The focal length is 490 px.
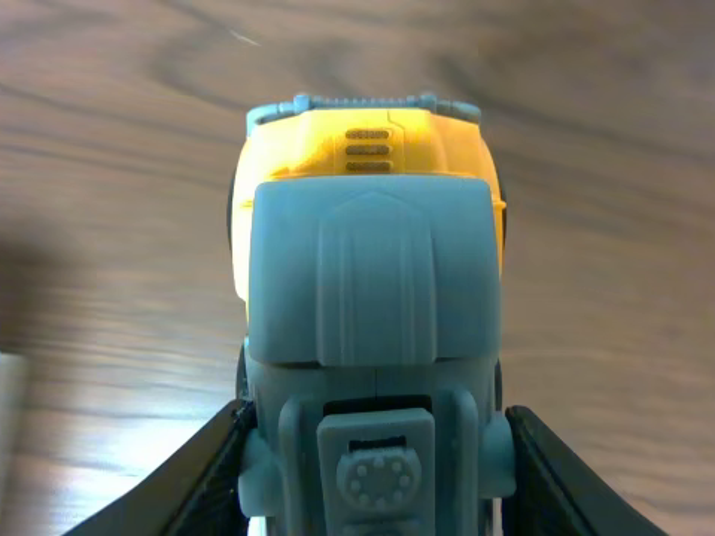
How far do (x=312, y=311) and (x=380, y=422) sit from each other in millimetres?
20

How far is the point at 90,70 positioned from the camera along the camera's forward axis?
0.298m

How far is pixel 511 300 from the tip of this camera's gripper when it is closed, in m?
0.201

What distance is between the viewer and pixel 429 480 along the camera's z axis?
7.6cm

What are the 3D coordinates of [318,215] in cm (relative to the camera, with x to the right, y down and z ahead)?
(-0.6, -0.8, 7.6)

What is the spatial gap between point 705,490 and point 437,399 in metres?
0.286

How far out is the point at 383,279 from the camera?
74mm

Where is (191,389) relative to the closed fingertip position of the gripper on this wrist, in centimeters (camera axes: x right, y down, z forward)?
(-10.1, 3.7, 19.3)

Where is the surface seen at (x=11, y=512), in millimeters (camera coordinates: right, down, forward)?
(-204, 144, 292)

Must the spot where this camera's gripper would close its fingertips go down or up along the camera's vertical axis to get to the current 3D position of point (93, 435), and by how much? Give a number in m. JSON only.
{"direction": "down", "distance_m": 0.064}

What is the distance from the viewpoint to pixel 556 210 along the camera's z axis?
10.87 inches

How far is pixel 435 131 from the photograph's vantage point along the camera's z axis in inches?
3.74

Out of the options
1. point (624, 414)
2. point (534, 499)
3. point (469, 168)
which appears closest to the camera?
point (534, 499)

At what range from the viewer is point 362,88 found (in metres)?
0.286

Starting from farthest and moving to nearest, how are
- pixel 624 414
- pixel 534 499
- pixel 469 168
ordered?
1. pixel 624 414
2. pixel 469 168
3. pixel 534 499

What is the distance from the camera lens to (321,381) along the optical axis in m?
0.076

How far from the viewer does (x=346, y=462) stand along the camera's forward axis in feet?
0.243

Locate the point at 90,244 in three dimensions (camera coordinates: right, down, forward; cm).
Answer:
(-16.0, -1.4, 29.5)

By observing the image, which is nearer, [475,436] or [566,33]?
[475,436]

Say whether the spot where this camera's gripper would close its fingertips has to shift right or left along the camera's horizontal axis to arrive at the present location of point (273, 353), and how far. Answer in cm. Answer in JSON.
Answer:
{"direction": "left", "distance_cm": 1.7}

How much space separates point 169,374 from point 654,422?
11.15 inches

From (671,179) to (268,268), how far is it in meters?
0.283

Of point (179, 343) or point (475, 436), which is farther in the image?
point (179, 343)

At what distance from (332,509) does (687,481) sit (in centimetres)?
28.4

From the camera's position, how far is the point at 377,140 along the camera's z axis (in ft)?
0.302

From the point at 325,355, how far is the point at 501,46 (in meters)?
0.269
